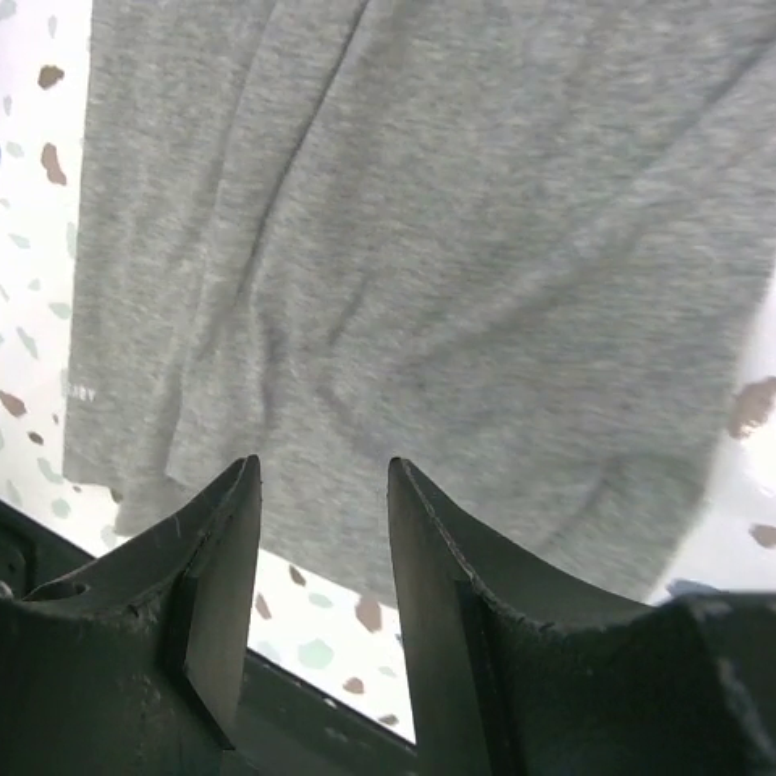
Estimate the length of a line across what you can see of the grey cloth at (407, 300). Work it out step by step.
True size ≈ 26.5 cm
Edges: (75, 300), (757, 300)
Size in the image = 757 - 75 = 682 px
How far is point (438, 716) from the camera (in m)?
0.085
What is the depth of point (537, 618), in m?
0.061
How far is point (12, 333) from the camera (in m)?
0.320
